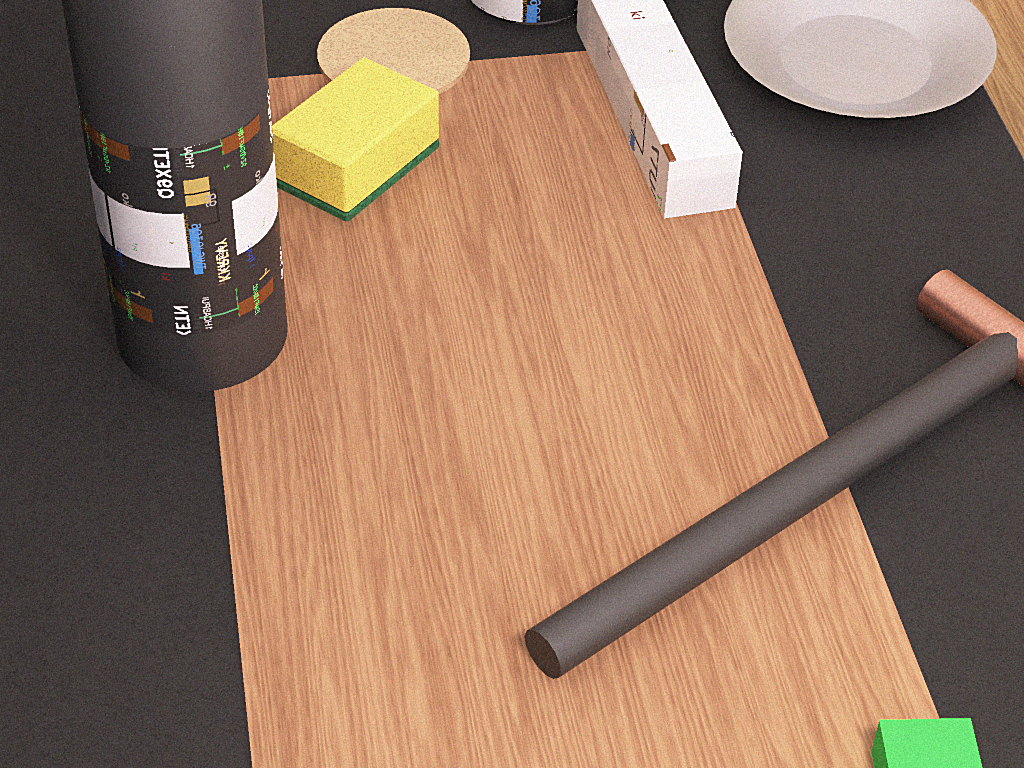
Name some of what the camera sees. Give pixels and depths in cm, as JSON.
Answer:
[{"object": "box", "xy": [662, 105], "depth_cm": 113.1}, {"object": "coaster", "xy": [397, 46], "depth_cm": 122.8}]

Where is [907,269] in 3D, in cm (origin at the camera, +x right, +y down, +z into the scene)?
(21.4, -6.2, 110.0)

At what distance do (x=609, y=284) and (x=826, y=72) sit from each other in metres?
0.23

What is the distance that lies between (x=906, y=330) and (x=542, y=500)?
22.9cm

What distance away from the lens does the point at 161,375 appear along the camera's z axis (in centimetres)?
101.7

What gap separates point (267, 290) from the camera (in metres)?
1.00

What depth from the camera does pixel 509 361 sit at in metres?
1.04

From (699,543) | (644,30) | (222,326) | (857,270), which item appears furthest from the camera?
(644,30)

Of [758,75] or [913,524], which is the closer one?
[913,524]

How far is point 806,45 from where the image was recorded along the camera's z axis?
1.24 meters

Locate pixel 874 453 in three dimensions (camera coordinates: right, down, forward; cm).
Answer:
(17.4, 3.3, 97.4)

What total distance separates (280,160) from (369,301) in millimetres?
106

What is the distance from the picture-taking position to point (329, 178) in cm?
110.2

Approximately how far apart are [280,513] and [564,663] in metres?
0.17

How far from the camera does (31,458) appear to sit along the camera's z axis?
988 mm

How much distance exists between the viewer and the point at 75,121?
1177 mm

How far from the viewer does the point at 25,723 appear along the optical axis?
87.8 centimetres
